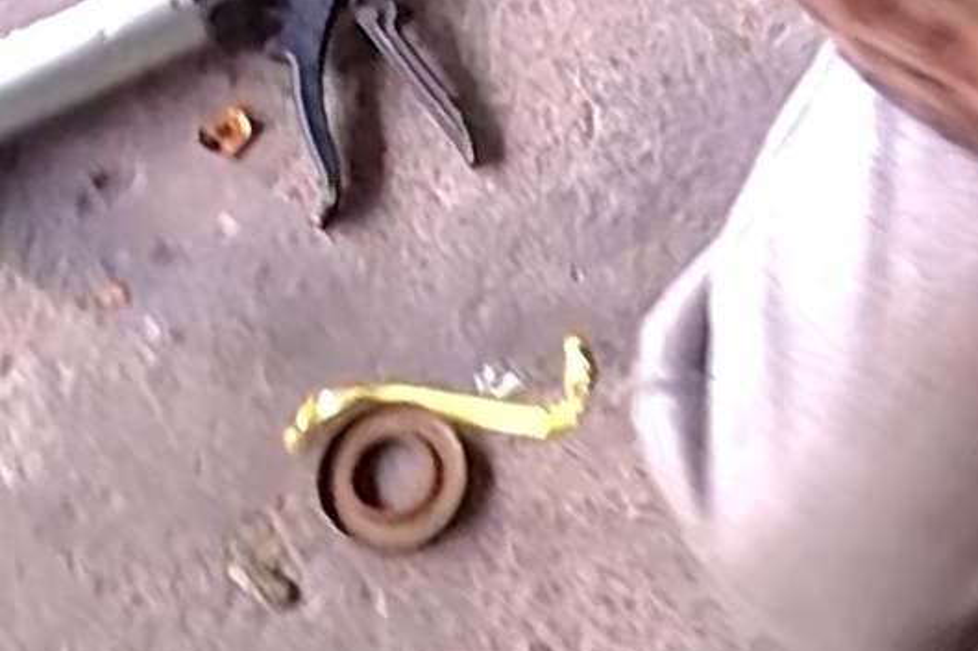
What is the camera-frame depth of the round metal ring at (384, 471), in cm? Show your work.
Edge pixels: (315, 479), (472, 479)
Real size across the view ≈ 8.1 cm
Size in the image = 472 - 315 = 157 px
Focal length ≈ 1210 px
Depth = focal length × real size / size in the image = 1210 × 8.1 / 157 = 62.4 cm
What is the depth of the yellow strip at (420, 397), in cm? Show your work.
Edge pixels: (283, 445), (595, 378)
Real size across the view ≈ 17.1 cm
Size in the image = √((595 - 283)² + (445 - 378)²) = 319 px
Depth = focal length × real size / size in the image = 1210 × 17.1 / 319 = 64.9 cm
